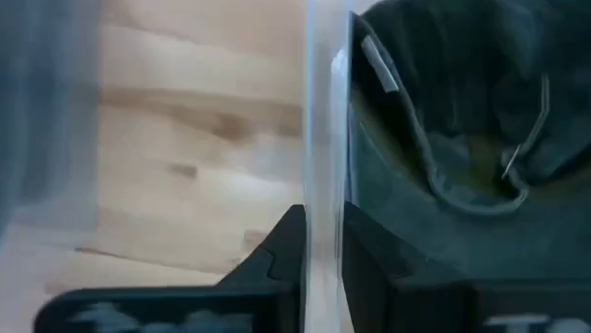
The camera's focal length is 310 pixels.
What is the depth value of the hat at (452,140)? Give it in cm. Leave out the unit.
23.3

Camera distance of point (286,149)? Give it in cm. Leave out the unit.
24.1

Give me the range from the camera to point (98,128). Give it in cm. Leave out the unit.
23.2

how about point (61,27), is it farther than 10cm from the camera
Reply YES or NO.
YES.

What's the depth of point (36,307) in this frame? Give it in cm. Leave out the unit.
26.7

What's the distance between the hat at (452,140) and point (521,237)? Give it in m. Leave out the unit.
0.094

